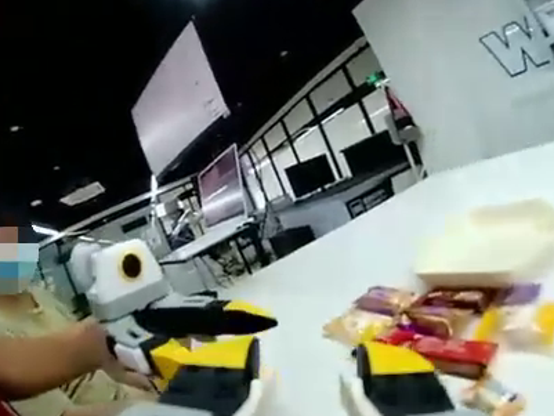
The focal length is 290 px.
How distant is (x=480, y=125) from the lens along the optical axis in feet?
6.699

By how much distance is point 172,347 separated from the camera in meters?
0.184

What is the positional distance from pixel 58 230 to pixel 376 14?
20.718 feet

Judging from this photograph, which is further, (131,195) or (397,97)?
(131,195)

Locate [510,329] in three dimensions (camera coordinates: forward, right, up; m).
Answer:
(0.147, 0.169, -0.091)

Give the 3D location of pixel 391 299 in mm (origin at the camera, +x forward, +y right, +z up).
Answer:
(299, 129, -104)

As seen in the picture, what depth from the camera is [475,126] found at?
2039 mm

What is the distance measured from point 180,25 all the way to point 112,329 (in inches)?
108.98

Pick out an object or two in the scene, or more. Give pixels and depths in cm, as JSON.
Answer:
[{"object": "container", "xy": [495, 241], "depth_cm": 30.8}, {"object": "snacks", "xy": [442, 324], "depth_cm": 20.8}]

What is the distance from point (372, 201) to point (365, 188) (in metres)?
0.124

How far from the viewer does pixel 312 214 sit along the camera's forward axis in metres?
2.695

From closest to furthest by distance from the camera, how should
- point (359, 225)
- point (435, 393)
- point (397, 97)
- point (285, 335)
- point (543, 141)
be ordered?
point (435, 393)
point (285, 335)
point (359, 225)
point (543, 141)
point (397, 97)

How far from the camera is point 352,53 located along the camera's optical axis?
3.373 meters

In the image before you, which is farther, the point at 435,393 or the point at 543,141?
the point at 543,141

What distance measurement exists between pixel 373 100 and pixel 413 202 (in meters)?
3.169

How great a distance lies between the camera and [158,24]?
6.646 feet

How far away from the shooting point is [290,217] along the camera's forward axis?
3009 millimetres

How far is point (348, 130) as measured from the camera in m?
4.022
